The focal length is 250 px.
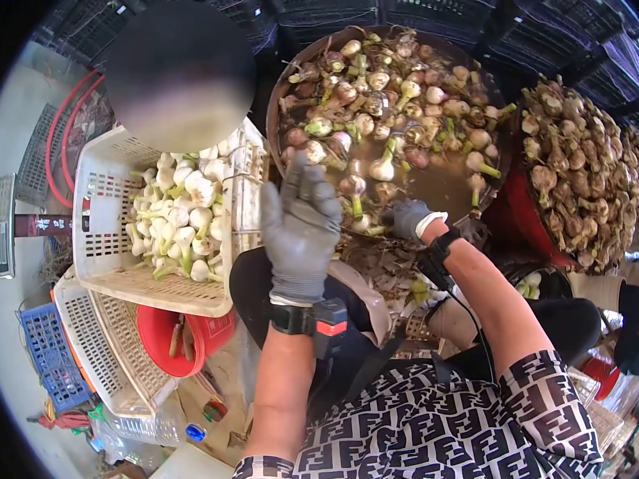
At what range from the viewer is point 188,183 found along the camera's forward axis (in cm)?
44.8

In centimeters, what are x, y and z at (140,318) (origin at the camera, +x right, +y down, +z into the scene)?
(-53.2, 22.7, 55.0)

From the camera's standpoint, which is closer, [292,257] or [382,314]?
[292,257]

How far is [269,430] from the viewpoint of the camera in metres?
0.219

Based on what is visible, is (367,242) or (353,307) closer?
(353,307)

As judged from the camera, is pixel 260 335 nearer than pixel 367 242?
Yes

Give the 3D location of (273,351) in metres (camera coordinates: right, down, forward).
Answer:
(-0.058, 0.135, 0.274)

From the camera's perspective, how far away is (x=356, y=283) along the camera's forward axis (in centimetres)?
57.5

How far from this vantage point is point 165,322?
0.622m

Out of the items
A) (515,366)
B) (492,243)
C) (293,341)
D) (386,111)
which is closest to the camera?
(515,366)

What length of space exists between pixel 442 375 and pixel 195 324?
1.782 ft

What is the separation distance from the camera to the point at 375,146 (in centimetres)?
53.8

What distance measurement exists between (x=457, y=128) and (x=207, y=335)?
821mm

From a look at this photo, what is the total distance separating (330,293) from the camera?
1.177 ft

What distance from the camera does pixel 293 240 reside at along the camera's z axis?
10.21 inches

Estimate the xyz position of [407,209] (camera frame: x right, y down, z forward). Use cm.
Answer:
(16.0, -5.5, 42.6)

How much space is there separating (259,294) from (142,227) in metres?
0.518

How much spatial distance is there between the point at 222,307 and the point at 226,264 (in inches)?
2.69

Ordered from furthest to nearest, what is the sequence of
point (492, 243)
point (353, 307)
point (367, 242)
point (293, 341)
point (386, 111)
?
point (492, 243) > point (367, 242) > point (386, 111) > point (353, 307) > point (293, 341)

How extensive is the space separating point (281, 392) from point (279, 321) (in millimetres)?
98

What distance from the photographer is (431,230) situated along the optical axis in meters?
0.351

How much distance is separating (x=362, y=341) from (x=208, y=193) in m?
0.389

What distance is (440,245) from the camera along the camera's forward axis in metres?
0.327
